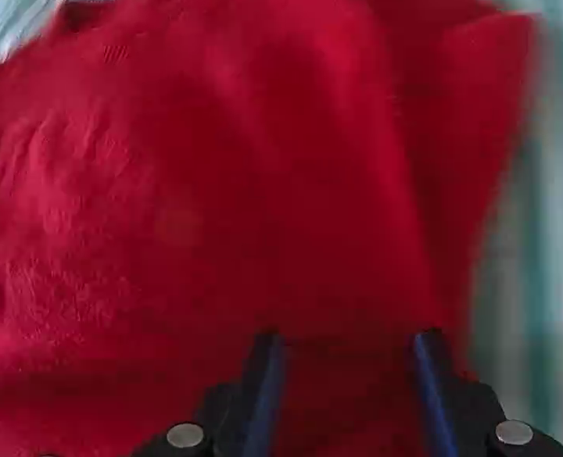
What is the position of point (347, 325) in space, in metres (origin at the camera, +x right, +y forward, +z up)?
(0.016, 0.117, -0.024)

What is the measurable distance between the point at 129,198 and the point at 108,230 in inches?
0.45

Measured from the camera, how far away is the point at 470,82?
5.42 inches

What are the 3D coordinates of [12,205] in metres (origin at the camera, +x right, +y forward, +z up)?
(-0.109, 0.172, 0.008)

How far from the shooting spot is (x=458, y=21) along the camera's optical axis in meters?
0.155

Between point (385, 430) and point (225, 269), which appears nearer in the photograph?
point (385, 430)

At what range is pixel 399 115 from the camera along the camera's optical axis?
0.445 ft

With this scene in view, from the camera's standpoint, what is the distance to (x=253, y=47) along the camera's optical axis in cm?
16.7

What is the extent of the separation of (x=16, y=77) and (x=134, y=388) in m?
0.222

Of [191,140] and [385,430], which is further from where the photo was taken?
[191,140]

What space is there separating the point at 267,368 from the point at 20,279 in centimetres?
9.9

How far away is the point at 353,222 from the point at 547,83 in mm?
83

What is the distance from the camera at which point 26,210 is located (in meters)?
0.165

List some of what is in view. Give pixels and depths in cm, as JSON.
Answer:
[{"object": "garment", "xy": [184, 183], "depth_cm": 13.9}]

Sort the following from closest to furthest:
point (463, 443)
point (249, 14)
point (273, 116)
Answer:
point (463, 443)
point (273, 116)
point (249, 14)

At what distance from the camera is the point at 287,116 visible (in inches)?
5.81

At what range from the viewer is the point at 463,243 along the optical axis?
12.0cm

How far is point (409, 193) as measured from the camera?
125 millimetres
